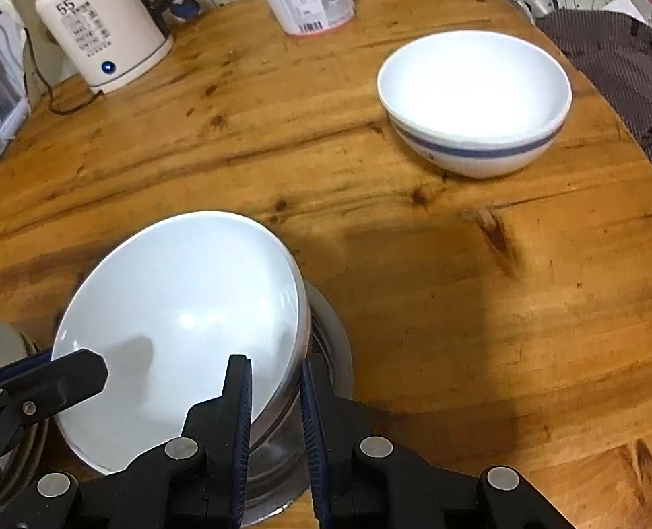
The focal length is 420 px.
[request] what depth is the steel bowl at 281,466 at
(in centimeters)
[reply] Somewhere near 13.8 cm.
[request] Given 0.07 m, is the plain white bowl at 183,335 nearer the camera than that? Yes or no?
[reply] No.
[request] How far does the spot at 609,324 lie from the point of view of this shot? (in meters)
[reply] I'd say 0.172 m.
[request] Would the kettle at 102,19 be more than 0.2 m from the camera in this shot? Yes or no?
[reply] Yes.
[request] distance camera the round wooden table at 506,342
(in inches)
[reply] That's 7.3 in.
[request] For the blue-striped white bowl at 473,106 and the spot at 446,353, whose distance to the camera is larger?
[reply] Probably the blue-striped white bowl at 473,106.
